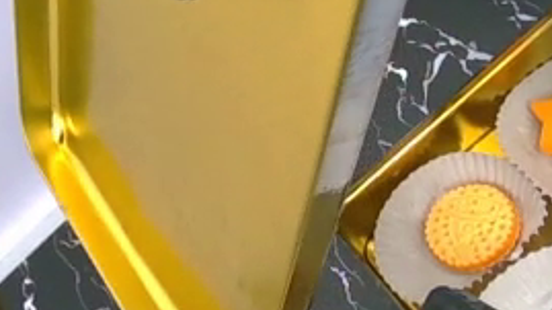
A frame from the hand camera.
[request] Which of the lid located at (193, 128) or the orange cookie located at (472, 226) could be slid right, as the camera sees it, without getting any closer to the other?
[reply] the orange cookie
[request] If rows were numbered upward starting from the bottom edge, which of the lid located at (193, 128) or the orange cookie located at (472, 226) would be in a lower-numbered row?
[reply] the orange cookie
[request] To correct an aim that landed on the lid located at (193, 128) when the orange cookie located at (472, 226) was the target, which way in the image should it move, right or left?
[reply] right
